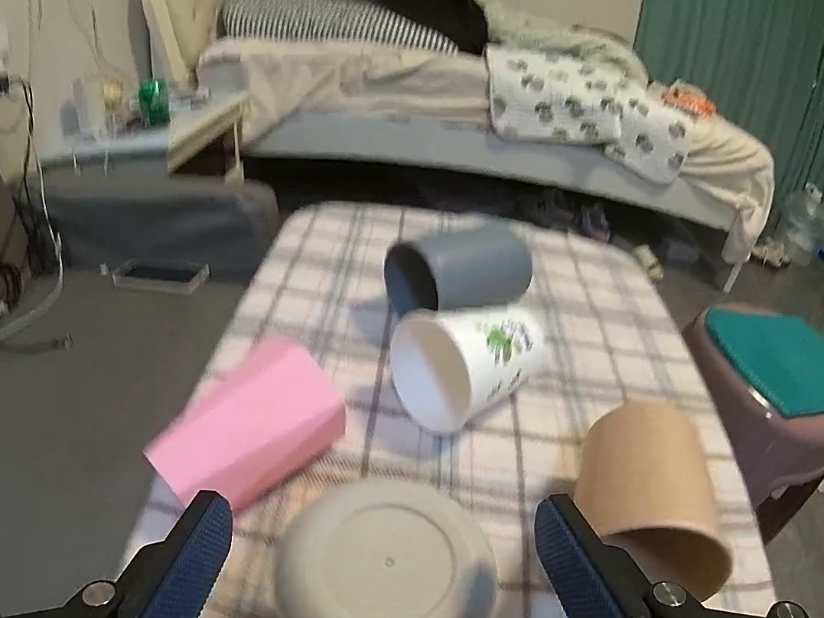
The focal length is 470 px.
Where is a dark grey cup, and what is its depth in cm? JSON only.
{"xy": [447, 270], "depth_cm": 31.1}
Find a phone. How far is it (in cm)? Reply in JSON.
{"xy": [163, 277], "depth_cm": 71.9}
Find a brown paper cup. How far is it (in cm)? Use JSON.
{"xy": [643, 491], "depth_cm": 17.3}
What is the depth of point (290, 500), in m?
0.248
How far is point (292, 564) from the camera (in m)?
0.125
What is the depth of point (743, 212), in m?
1.189
